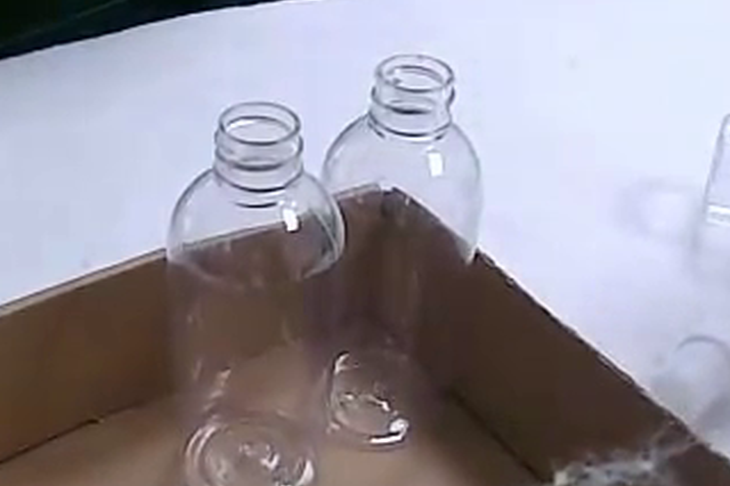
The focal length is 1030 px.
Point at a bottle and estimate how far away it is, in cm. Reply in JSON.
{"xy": [254, 247], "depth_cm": 23.9}
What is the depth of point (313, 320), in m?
0.263
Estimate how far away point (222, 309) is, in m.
0.247
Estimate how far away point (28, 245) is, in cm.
37.9
